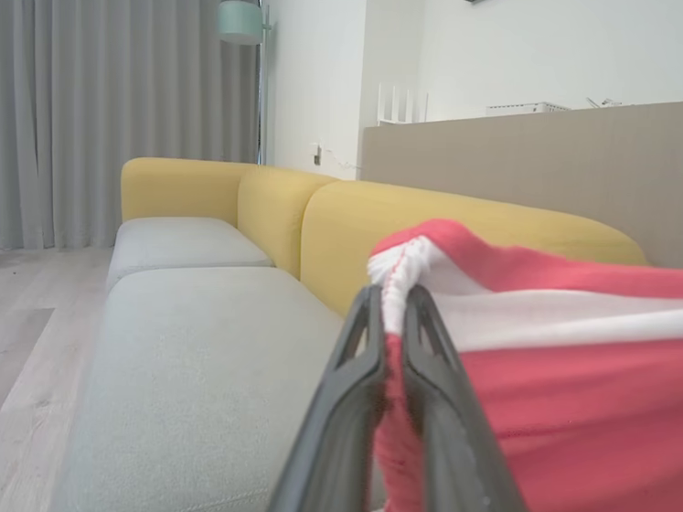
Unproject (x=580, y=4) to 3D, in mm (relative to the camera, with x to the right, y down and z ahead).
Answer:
(669, -712, 1179)

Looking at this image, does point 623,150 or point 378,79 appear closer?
point 623,150

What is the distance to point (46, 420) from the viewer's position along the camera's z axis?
4.176ft

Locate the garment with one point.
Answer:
(674, 423)

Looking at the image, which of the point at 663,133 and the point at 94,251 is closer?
the point at 663,133

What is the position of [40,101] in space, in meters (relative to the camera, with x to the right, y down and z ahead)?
(-1.992, -1.026, 3.137)

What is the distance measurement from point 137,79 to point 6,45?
0.767 meters

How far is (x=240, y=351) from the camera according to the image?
0.885m

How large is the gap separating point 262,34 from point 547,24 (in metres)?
2.316

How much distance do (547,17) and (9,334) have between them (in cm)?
222.7

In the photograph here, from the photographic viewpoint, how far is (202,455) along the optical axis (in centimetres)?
59.6

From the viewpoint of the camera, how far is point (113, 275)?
5.279ft

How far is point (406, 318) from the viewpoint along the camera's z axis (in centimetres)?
8.9

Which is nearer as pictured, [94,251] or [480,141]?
[480,141]

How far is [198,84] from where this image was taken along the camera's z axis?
3466 mm

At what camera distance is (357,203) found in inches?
49.50

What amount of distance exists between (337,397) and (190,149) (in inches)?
147.18

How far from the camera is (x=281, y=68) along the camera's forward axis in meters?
3.014
